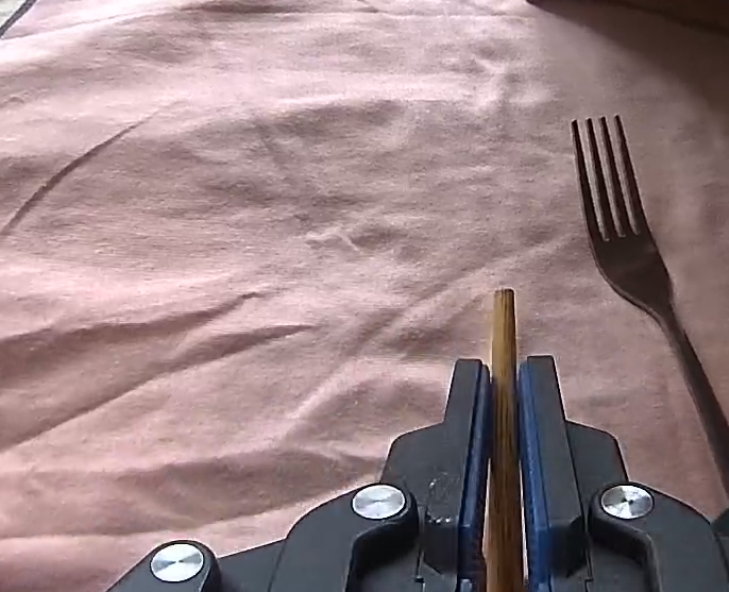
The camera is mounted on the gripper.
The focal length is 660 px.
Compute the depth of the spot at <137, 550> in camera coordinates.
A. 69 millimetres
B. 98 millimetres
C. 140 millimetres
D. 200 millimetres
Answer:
C
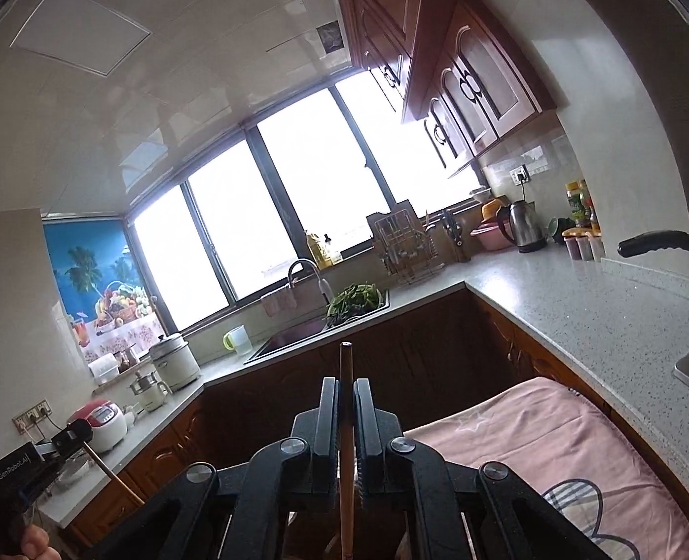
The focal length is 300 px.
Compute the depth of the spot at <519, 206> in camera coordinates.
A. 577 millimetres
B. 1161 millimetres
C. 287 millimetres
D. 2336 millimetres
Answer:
B
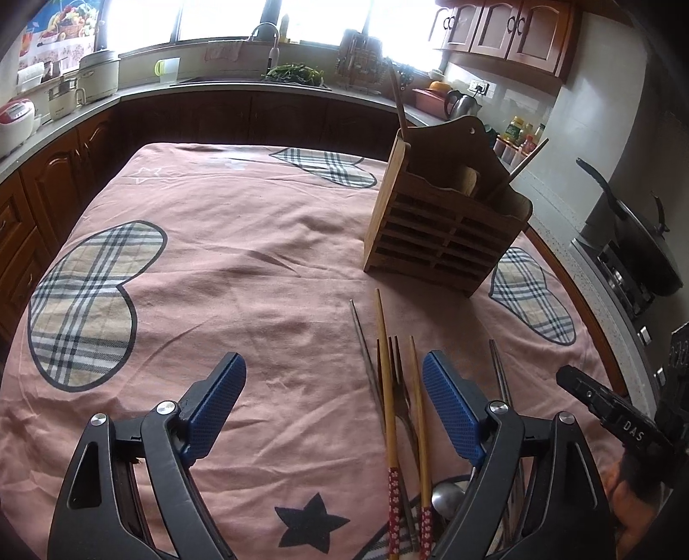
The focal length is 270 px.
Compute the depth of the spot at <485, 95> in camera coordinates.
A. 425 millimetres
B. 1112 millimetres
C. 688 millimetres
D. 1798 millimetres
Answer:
B
